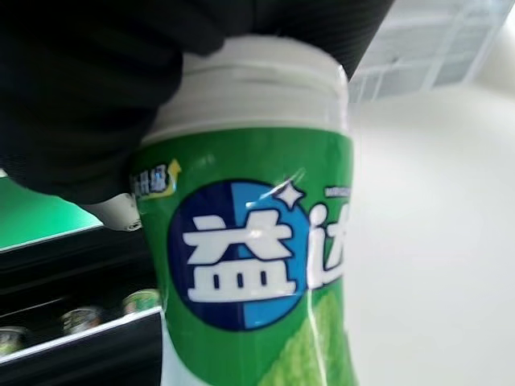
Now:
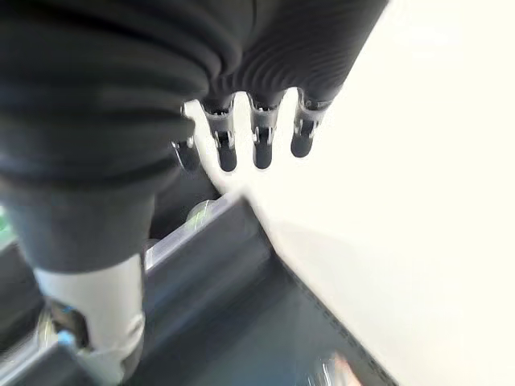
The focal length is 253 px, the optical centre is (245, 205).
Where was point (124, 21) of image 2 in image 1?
on the gripper
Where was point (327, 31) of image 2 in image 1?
on the gripper
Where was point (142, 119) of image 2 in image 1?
on the gripper
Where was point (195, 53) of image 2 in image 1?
on the gripper
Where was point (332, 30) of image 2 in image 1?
on the gripper
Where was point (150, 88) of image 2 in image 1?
on the gripper
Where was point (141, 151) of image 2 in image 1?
on the gripper
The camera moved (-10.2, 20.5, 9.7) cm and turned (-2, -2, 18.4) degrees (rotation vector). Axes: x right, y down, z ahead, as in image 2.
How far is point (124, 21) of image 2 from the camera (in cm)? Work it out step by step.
Same point in image 1: it moves with the camera, so can't triangulate
Depth by eye ≈ 3.9 cm
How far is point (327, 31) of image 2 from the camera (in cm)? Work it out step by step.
Same point in image 1: it moves with the camera, so can't triangulate
Depth by eye ≈ 6.4 cm
